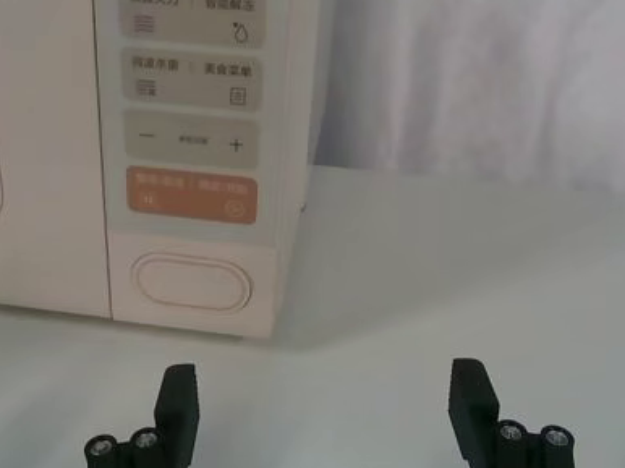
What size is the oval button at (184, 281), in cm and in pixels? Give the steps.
Actual span: about 5.6 cm
Edges: (134, 275), (251, 289)
Span in pixels = sqrt((251 - 134)^2 + (289 - 275)^2) = 118 px
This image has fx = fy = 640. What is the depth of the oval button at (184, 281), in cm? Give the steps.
Distance = focal length * actual span / span in pixels = 640 * 5.6 / 118 = 30.4 cm
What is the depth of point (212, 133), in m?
0.268
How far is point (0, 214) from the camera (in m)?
0.298
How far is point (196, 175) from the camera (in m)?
0.276
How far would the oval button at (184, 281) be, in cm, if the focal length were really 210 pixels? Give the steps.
Distance = focal length * actual span / span in pixels = 210 * 5.6 / 118 = 10.0 cm
